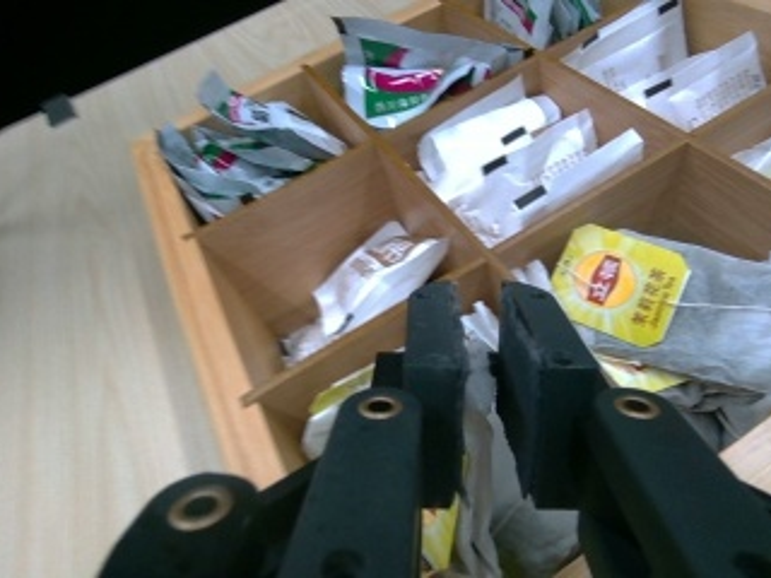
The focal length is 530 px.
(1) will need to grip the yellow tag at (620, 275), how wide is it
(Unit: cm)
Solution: I'd put it at 3.1 cm.
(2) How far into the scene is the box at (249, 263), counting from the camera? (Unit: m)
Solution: Maybe 0.184 m.
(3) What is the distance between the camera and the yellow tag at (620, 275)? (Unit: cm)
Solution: The camera is 14.0 cm from the yellow tag at (620, 275).
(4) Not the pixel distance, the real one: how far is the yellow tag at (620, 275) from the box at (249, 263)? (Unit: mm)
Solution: Just about 123 mm.
